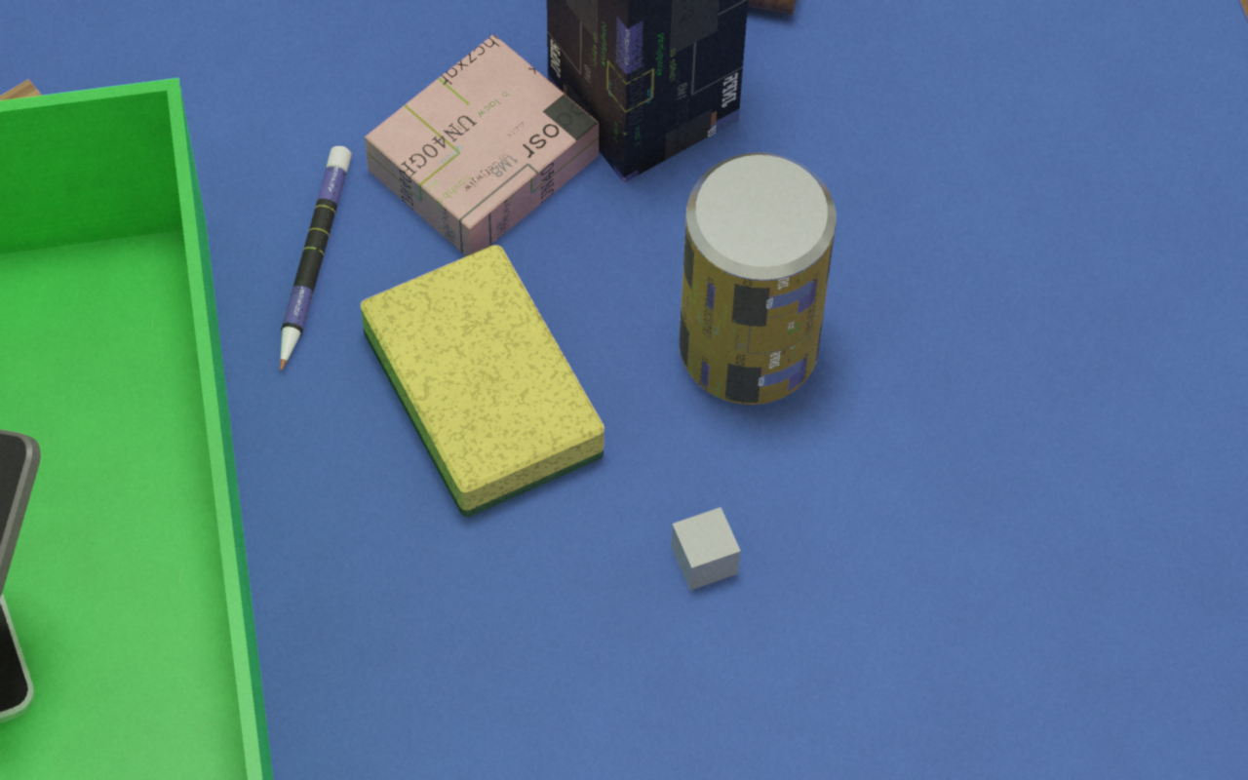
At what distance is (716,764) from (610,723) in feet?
0.17

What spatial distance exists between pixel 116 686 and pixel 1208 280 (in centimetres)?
55.0

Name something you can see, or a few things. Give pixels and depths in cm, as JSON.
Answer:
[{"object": "pen", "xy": [314, 250], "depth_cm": 151.7}, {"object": "box", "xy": [482, 146], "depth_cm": 152.2}]

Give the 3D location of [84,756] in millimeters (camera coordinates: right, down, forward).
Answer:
(-237, 161, 1398)

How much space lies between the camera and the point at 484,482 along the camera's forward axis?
1439mm

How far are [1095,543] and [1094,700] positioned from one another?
0.257 ft

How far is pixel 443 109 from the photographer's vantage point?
1.53m

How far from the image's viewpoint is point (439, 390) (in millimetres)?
1460

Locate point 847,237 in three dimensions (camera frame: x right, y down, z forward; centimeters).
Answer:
(10.8, -7.4, 153.6)

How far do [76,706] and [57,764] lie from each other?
0.094 ft

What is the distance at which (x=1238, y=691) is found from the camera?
1.42 m

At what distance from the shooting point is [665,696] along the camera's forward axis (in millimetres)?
1418

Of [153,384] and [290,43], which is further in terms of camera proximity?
[290,43]

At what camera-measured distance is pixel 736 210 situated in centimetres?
139.9

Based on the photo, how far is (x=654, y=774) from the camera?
1400 millimetres

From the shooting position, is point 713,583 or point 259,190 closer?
point 713,583

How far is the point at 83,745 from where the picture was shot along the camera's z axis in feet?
4.59

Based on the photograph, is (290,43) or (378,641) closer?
(378,641)
